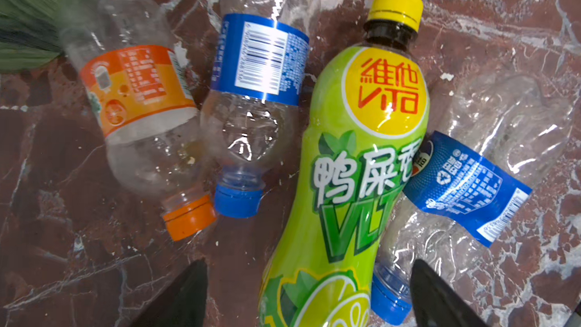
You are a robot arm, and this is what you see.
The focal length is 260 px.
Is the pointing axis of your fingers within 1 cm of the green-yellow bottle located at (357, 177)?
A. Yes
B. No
B. No
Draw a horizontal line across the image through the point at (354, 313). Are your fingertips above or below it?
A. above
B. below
A. above
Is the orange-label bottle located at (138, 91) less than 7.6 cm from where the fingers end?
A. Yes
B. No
B. No
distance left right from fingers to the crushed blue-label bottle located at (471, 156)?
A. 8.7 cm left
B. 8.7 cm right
B. 8.7 cm right
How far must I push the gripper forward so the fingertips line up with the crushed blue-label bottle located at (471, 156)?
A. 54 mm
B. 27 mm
A. 54 mm
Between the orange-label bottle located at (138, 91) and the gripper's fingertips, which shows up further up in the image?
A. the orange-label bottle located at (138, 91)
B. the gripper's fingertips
A. the orange-label bottle located at (138, 91)
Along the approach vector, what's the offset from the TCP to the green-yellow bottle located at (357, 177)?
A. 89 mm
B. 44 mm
B. 44 mm
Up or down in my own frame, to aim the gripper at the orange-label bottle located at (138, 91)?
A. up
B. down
A. up
